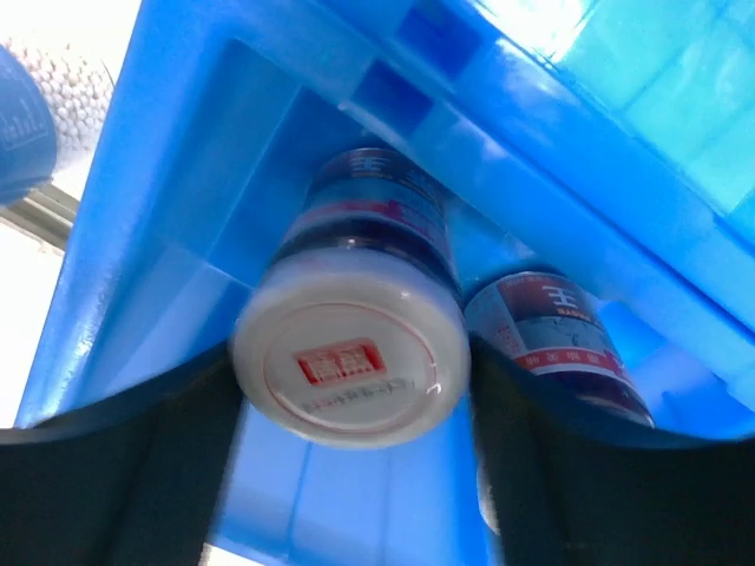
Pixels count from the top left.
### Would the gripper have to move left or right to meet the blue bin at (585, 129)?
right

